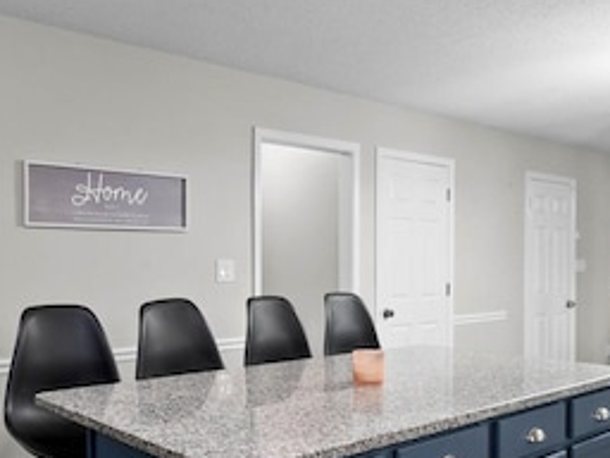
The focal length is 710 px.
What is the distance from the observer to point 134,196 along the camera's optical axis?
365 centimetres

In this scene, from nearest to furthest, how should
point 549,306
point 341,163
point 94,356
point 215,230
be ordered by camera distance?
point 94,356, point 215,230, point 341,163, point 549,306

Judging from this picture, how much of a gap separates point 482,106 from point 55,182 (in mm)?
3179

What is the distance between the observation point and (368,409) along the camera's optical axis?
1.89 m

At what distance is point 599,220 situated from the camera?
743 cm

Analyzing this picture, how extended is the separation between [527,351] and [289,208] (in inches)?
99.1

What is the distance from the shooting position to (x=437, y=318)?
548 cm

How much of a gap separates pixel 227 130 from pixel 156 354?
1.72 metres

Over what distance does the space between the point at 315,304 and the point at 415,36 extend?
98.0 inches

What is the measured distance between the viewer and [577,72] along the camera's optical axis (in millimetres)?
4402

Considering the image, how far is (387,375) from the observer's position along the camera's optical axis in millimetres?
2464

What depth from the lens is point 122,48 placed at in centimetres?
367

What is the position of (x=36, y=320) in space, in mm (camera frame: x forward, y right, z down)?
(2556, -991, 341)

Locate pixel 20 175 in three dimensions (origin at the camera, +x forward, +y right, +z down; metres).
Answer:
(3.25, -1.32, -0.24)

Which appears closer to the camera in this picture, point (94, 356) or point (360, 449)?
point (360, 449)

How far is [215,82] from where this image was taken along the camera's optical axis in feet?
13.4

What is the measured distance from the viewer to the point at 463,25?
3.51 meters

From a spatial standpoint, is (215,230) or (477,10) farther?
(215,230)

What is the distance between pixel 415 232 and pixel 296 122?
1354 millimetres

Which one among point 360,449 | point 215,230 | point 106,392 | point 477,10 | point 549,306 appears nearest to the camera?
point 360,449

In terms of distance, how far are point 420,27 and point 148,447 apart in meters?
2.65

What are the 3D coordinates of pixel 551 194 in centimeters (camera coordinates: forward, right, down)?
(678, 227, -30)

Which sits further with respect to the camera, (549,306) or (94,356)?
(549,306)
